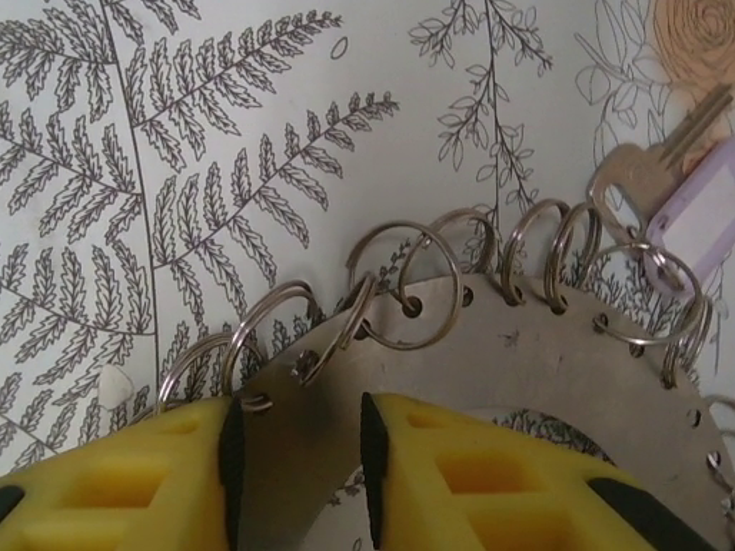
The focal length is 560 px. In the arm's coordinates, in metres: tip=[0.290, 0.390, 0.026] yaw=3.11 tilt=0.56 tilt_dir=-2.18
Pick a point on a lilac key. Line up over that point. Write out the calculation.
Lilac key: at (707, 202)
Spot straight below the gripper: (287, 406)
Gap right in the image ≈ 0.106 m
Gap up in the image ≈ 0.036 m
Image right, in the arm's axes = (cos(yaw), sin(yaw)) = (cos(3.11), sin(3.11)) = (-1.000, 0.032)
Image up, in the arm's axes = (-sin(yaw), cos(yaw)) = (-0.032, -1.000)
Move = gap right × image right + gap up × image up = 0.106 × (-1.000, 0.032) + 0.036 × (-0.032, -1.000) = (-0.107, -0.033) m
Goal = tip + move = (0.290, 0.390) + (-0.107, -0.033) = (0.183, 0.357) m
Distance to move = √((-0.107)² + (-0.033)²) = 0.112 m
Lined up already (within 0.02 m)? 0.112 ≥ 0.02, so no
